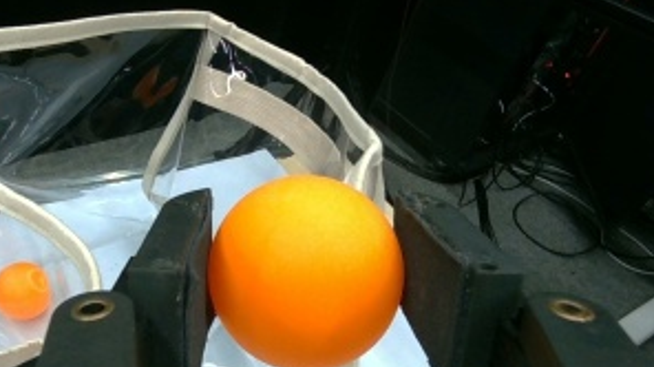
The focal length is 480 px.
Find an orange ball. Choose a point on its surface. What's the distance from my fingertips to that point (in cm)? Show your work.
Where the fingertips would meet: at (302, 237), depth ~ 11.2 cm
Orange ball: at (18, 284), depth ~ 31.8 cm
Forward = object depth - fingertip depth = 31.8 - 11.2 = 20.6 cm
Right of the fingertips ~ -17.2 cm
Down from the fingertips ~ 4.7 cm
Total distance = sqrt(forward**2 + right**2 + down**2) = sqrt(20.6**2 + (-17.2)**2 + 4.7**2) = 27.2 cm
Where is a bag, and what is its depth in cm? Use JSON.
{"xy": [1, 144], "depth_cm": 27.9}
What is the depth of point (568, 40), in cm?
155.7
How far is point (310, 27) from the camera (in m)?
1.39
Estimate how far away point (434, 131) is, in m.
1.57
